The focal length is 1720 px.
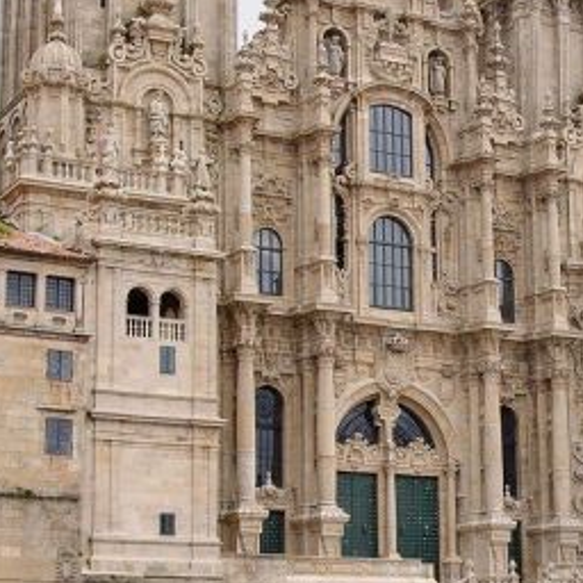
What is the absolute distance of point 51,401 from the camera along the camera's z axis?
53.1 m

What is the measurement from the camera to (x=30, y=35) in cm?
6636

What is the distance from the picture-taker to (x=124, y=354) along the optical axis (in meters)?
55.0

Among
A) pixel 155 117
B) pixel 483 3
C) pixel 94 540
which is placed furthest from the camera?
pixel 483 3

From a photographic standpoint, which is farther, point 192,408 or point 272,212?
point 272,212

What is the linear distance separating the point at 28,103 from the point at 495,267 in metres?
19.9

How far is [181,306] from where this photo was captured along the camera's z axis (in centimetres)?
5703

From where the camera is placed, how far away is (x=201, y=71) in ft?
213

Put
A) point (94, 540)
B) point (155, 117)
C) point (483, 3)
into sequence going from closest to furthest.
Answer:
point (94, 540) < point (155, 117) < point (483, 3)

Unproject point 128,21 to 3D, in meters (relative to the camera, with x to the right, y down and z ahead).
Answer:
(-6.01, -9.99, 64.85)

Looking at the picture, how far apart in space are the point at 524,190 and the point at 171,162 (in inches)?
701

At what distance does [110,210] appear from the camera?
5657cm

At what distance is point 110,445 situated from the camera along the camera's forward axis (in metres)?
54.2

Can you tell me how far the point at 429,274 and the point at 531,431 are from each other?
7691 millimetres

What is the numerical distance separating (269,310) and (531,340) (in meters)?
11.5

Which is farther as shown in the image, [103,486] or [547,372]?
[547,372]

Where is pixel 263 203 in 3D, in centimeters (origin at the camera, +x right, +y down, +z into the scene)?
(-107, -332, 6581)

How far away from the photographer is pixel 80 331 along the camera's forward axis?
54.2m

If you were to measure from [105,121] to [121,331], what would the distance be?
411 inches

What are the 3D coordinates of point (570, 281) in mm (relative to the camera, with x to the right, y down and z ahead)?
(11525, -433, 70723)

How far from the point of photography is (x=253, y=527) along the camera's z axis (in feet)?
197

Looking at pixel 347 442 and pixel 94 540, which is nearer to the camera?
pixel 94 540

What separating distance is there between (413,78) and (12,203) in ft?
60.6
